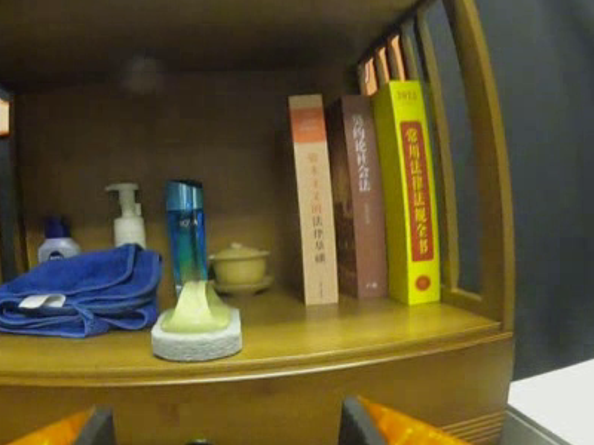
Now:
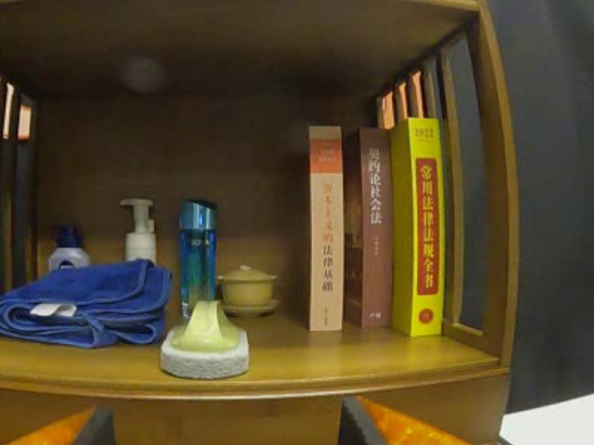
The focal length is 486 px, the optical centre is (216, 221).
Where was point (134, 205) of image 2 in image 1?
[119, 190]
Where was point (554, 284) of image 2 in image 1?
[554, 247]
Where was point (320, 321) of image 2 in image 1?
[315, 294]
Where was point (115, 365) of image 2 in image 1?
[106, 353]
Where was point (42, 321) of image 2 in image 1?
[32, 313]
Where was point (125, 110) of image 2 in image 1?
[103, 96]
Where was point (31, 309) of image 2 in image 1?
[20, 302]
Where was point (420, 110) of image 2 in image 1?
[402, 74]
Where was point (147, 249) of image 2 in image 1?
[135, 234]
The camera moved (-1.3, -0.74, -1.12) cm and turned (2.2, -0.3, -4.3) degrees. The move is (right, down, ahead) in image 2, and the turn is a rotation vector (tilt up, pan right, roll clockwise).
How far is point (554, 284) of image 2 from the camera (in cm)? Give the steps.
Same point in image 1: (554, 247)
Lens distortion: too large to triangulate
Depth by eye ≈ 106.3 cm
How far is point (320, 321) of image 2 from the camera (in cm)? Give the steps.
Same point in image 1: (315, 294)
Lens distortion: too large to triangulate
Depth by eye ≈ 57.0 cm
